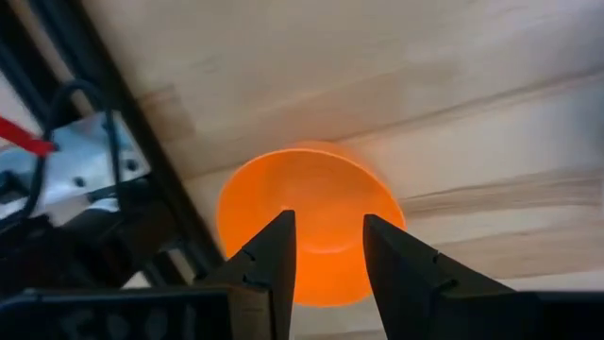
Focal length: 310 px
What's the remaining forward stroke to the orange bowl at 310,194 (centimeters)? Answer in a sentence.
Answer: Measured along the approach axis, the fingertips are short of the orange bowl at 310,194 by 10.8 cm.
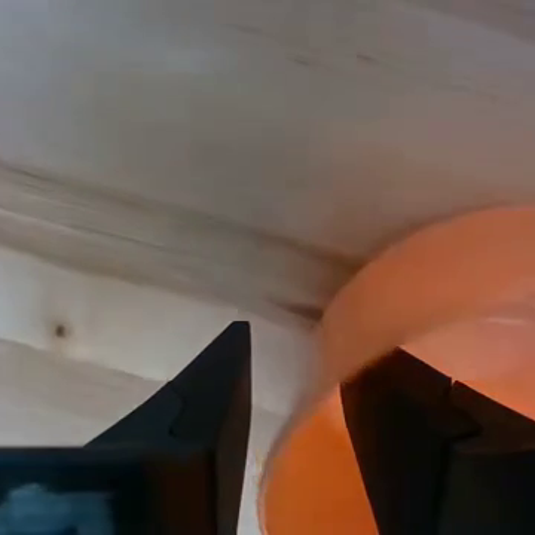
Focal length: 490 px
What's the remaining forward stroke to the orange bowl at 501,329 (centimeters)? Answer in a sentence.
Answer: Measured along the approach axis, the fingertips are short of the orange bowl at 501,329 by 1.1 cm.
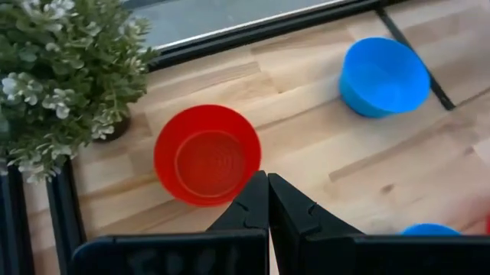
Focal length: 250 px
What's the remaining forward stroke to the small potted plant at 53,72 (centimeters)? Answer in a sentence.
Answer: Measured along the approach axis, the fingertips are short of the small potted plant at 53,72 by 6.6 cm.
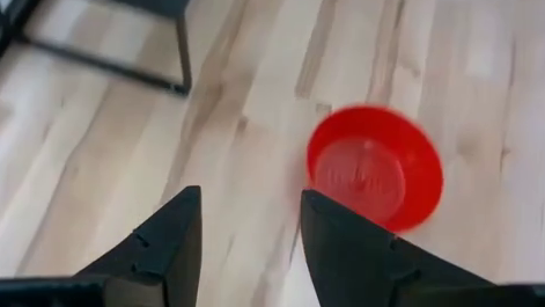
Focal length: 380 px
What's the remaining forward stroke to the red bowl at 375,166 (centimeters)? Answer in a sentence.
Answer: Measured along the approach axis, the fingertips are short of the red bowl at 375,166 by 23.8 cm.
